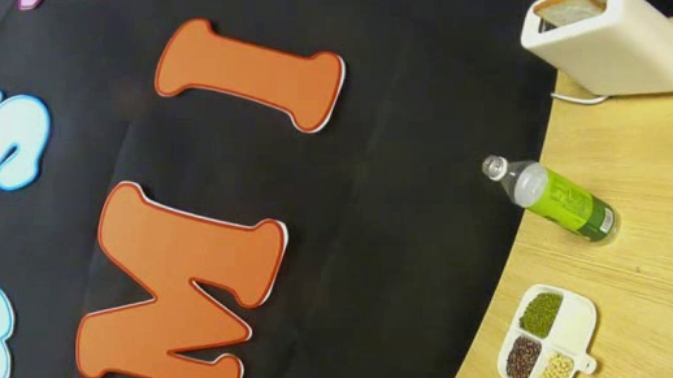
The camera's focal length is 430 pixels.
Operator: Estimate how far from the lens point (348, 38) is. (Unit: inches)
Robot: 27.5
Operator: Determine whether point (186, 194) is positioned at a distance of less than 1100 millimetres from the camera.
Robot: Yes
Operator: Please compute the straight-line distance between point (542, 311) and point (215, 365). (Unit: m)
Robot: 0.539
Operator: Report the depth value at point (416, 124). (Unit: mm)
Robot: 707
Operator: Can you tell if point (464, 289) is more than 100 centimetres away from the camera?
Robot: No
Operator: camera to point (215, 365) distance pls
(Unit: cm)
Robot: 61.5
